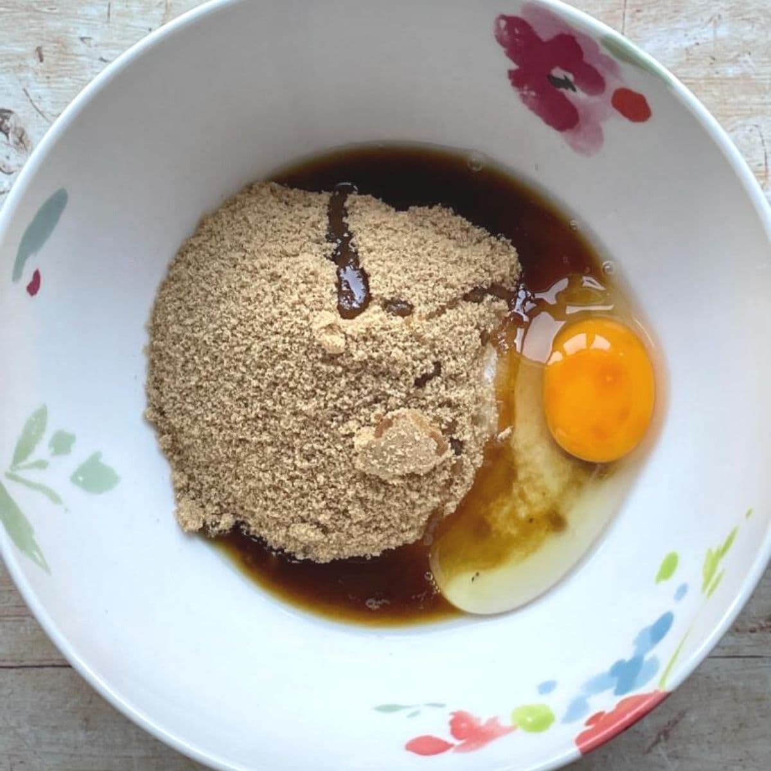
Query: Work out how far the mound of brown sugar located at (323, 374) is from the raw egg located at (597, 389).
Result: About 7.9 centimetres.
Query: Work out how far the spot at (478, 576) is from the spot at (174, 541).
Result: About 8.8 centimetres.
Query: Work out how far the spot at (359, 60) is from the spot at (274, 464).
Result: About 11.1 centimetres.
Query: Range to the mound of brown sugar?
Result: About 34.7 centimetres.
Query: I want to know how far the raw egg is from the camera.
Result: About 36.6 centimetres.
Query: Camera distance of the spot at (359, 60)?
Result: About 34.6 centimetres.
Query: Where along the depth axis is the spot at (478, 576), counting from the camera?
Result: About 37.7 centimetres.
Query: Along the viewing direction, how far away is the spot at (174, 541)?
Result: About 36.4 centimetres.
